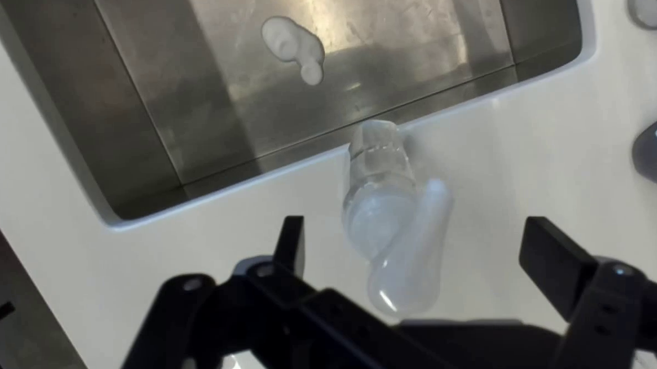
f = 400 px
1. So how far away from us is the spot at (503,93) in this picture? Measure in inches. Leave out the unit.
12.0
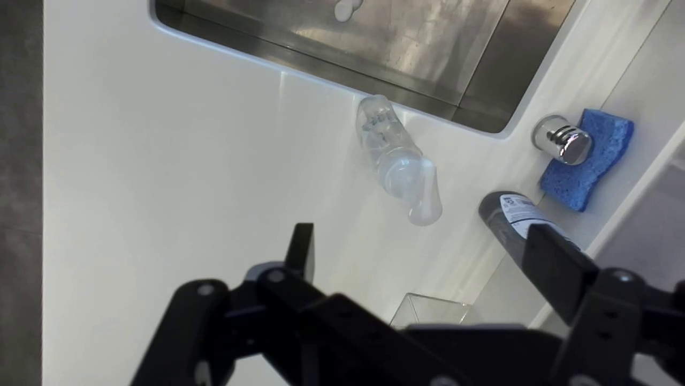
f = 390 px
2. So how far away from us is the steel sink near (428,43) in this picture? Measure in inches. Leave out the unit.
22.6
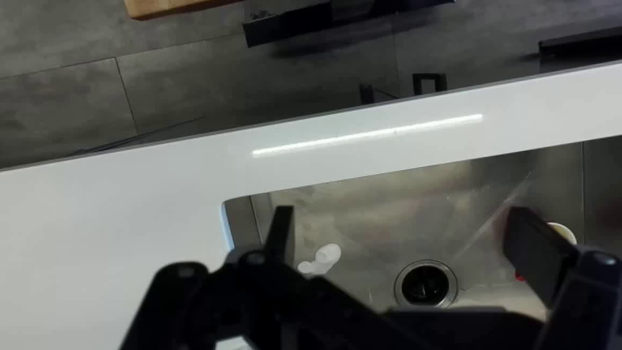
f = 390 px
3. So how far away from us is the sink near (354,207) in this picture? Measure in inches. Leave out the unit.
27.1
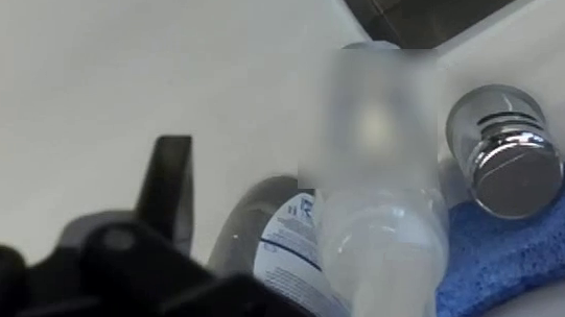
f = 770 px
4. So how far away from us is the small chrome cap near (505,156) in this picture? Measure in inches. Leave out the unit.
12.4
